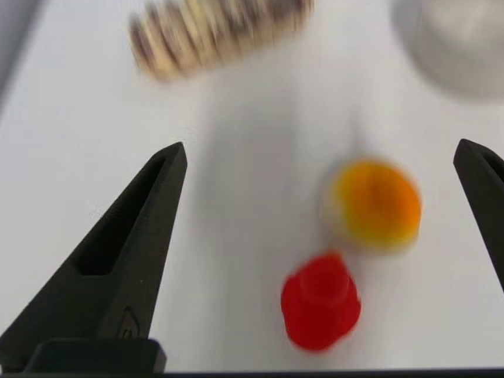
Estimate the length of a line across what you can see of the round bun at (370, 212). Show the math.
Real size ≈ 5.2 cm
Endpoints: (354, 245), (393, 166)
Size in the image = √((393 - 354)² + (245 - 166)²) = 88 px
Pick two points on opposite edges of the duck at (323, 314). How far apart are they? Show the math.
Real size ≈ 4.5 cm
Endpoints: (300, 267), (337, 342)
Size in the image = √((337 - 300)² + (342 - 267)²) = 84 px
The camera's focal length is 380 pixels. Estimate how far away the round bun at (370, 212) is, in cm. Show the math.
Depth = focal length · real size / size in the image = 380 · 5.2 / 88 = 22.5 cm
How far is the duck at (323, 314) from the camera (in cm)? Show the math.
Depth = focal length · real size / size in the image = 380 · 4.5 / 84 = 20.4 cm
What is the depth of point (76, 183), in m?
0.283
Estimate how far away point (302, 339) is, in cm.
20.4
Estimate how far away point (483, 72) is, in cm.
24.6
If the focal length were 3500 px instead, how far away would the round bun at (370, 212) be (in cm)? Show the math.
Depth = focal length · real size / size in the image = 3500 · 5.2 / 88 = 206.8 cm
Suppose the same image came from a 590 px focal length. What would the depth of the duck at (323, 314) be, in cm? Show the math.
Depth = focal length · real size / size in the image = 590 · 4.5 / 84 = 31.6 cm
